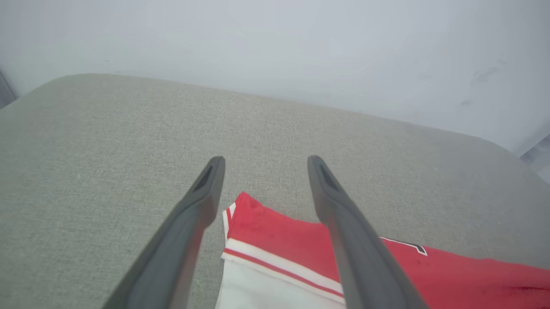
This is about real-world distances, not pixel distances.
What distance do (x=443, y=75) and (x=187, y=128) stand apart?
0.736 m

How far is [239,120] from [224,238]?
0.201 metres

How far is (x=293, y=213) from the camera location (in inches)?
9.54

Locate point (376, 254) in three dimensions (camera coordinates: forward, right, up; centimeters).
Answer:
(6.0, 2.9, -3.1)

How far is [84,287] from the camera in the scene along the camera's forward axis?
15.8 centimetres

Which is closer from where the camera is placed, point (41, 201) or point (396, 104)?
point (41, 201)

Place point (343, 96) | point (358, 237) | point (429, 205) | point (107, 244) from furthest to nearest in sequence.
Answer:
1. point (343, 96)
2. point (429, 205)
3. point (107, 244)
4. point (358, 237)

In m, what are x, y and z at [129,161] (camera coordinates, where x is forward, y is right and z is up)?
(0.251, -0.173, -0.017)

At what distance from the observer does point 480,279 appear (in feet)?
0.716

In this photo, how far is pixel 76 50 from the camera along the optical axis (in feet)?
1.825

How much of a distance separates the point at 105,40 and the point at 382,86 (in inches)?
31.09

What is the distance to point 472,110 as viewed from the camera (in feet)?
2.311

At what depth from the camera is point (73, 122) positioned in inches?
11.23

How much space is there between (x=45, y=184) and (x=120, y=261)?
0.425ft

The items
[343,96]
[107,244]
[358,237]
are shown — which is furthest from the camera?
[343,96]

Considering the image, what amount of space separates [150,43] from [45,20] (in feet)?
0.888

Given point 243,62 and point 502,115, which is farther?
point 502,115

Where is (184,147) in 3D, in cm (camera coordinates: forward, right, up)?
(28.5, -12.0, -0.1)

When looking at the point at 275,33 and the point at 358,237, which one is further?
the point at 275,33

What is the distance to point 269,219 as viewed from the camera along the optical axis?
225 millimetres

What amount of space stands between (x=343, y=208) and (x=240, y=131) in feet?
0.899

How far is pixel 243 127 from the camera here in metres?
0.343

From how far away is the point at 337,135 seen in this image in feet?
1.235
